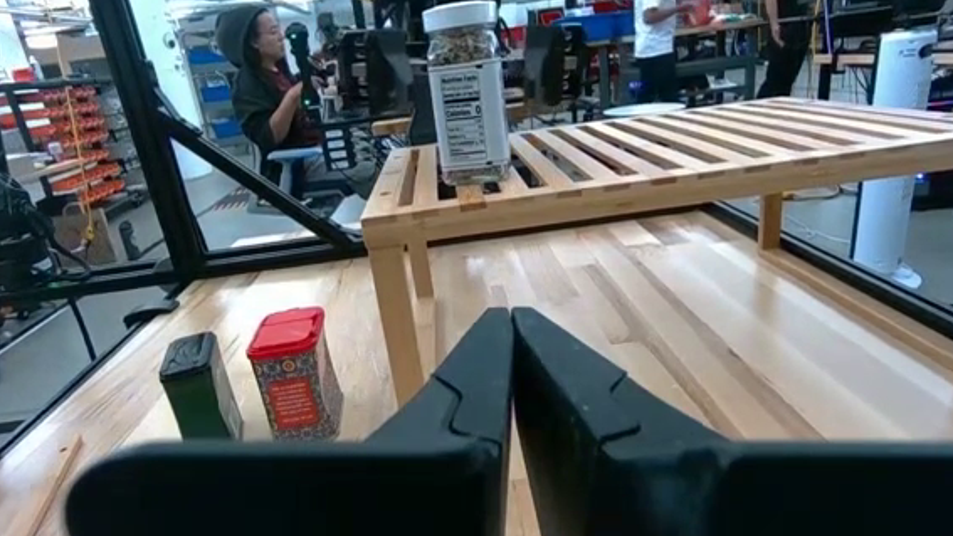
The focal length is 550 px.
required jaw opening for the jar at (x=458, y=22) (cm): 5
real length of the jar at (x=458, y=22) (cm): 11
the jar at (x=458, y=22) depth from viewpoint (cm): 34
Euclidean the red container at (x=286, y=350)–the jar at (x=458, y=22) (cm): 24
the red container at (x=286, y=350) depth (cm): 36
